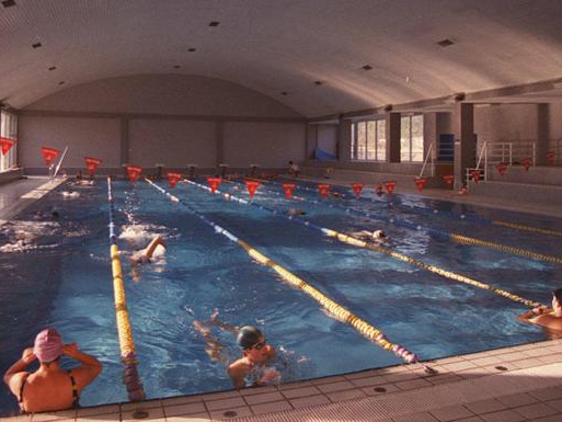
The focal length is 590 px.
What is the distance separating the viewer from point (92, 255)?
7.64 m

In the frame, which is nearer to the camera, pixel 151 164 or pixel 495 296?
pixel 495 296

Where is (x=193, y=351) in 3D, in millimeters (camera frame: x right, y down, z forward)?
(-642, 1027, 4338)

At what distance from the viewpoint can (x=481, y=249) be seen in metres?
8.16

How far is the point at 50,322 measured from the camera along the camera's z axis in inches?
189

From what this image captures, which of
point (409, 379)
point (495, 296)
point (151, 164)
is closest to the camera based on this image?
point (409, 379)

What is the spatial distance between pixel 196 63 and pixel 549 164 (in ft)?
46.8

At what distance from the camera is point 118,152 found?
28.4 meters

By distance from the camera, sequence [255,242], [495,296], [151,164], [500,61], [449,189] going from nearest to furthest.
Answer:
[495,296] < [255,242] < [500,61] < [449,189] < [151,164]

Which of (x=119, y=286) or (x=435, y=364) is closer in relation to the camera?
(x=435, y=364)

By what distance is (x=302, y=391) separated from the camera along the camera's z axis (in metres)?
2.89

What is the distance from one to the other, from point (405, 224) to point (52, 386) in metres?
8.67

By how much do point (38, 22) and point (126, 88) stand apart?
50.1 feet

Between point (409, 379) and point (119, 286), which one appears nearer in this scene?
point (409, 379)

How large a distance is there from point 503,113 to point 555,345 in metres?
21.1

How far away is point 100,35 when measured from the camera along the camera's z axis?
17030 millimetres

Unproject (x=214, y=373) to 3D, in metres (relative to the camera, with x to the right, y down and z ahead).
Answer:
(-0.44, 1.07, 3.91)

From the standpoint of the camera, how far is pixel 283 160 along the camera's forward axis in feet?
104

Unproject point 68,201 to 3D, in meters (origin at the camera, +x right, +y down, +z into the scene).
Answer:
(-5.27, -0.24, 14.71)

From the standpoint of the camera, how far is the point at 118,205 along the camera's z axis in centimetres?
1393

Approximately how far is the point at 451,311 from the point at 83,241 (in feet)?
18.6

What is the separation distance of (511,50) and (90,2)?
9.52 meters

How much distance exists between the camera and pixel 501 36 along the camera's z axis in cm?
1288
